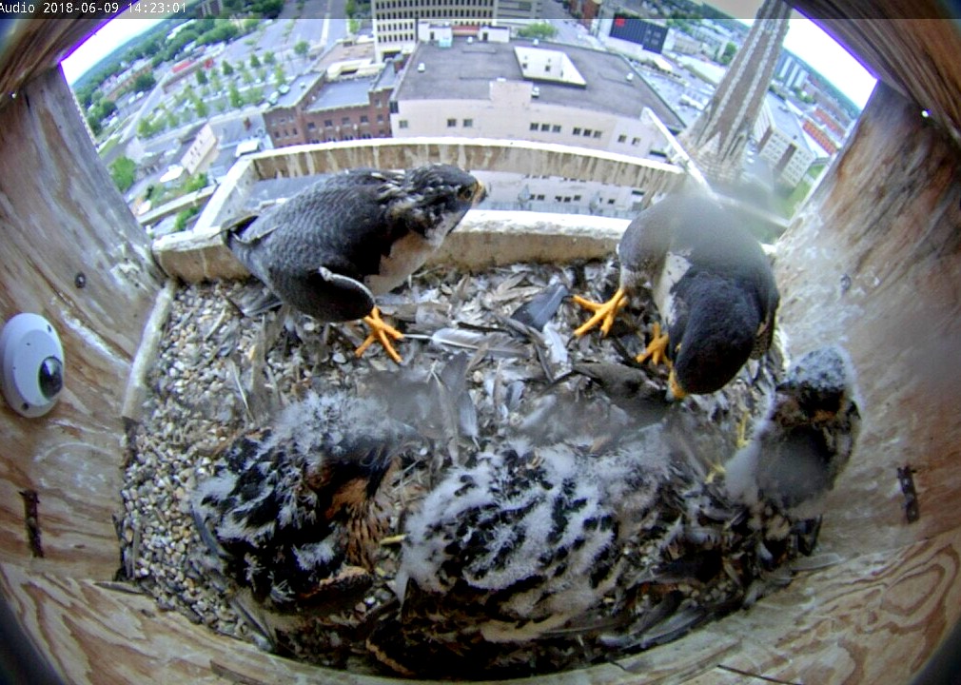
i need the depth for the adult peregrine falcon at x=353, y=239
Looks like 861 mm.
